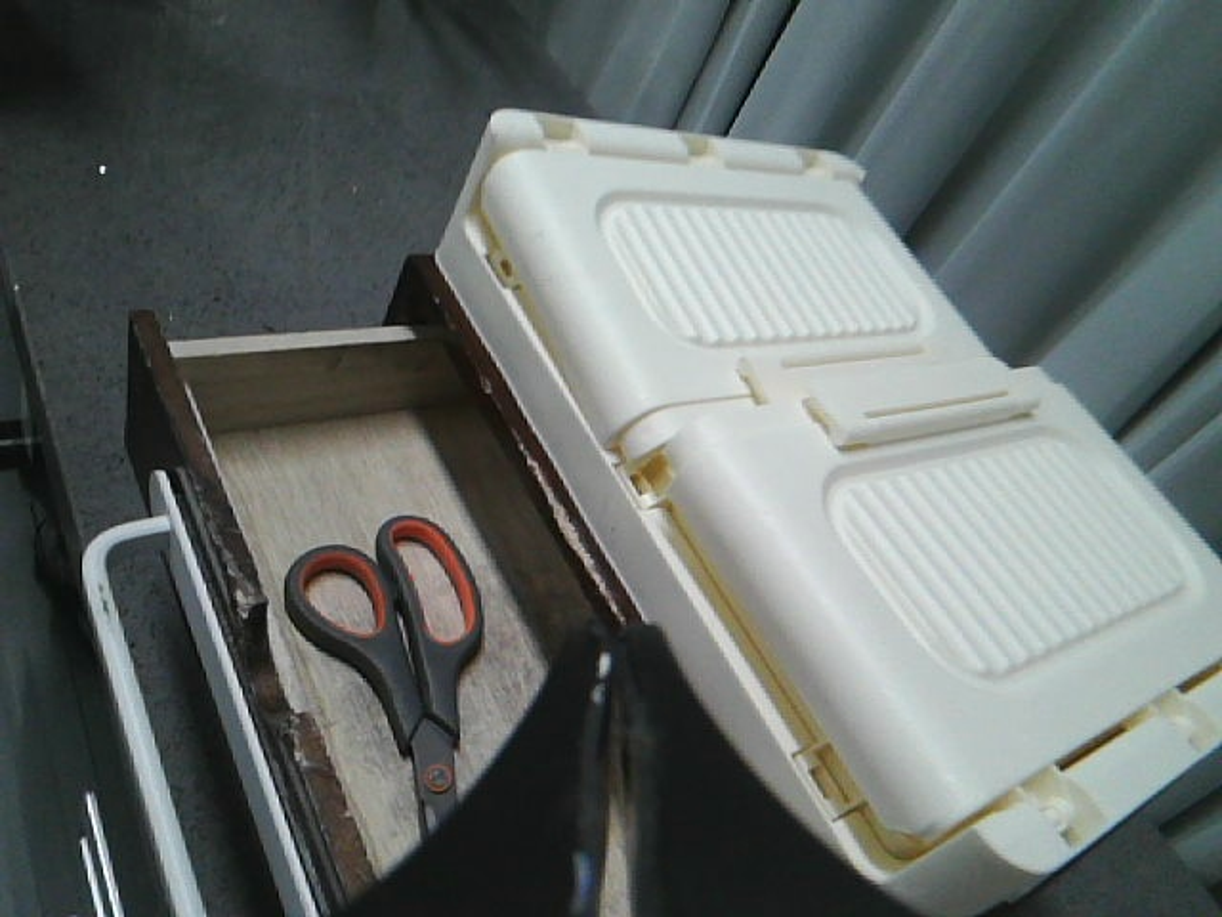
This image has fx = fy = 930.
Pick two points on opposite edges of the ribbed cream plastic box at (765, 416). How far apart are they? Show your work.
Actual span ≈ 33.4 cm
Edge pixels: (496, 114), (1122, 817)
Apparent span = √((1122 − 496)² + (817 − 114)²) = 941 px
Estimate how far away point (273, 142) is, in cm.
79.8
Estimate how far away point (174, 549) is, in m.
0.325
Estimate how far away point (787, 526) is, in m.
0.295
